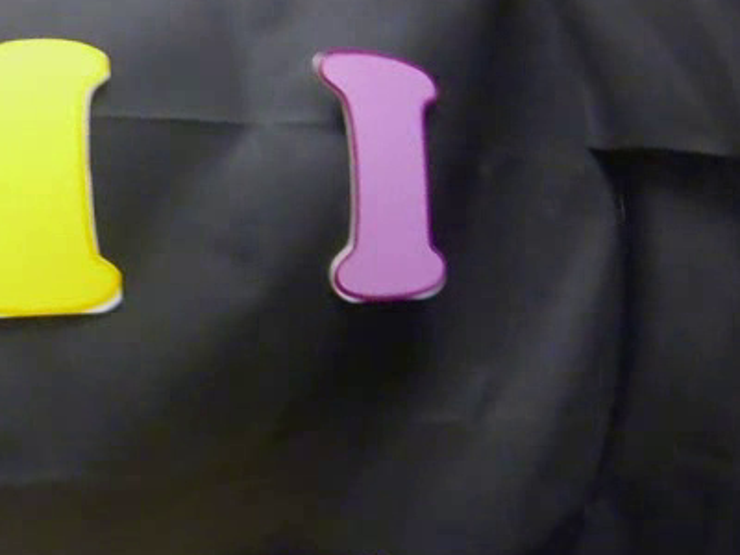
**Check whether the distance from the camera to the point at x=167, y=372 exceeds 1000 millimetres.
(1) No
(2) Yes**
1

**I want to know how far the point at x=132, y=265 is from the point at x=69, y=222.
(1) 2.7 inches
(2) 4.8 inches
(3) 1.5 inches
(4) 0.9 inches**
1

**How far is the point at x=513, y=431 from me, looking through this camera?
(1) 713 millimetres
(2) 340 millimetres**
1

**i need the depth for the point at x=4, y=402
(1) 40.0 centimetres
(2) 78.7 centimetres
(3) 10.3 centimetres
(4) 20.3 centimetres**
1

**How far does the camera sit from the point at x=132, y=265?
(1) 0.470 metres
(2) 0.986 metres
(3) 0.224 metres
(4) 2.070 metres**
1

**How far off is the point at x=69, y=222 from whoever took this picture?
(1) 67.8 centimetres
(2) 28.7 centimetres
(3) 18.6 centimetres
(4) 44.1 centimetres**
4

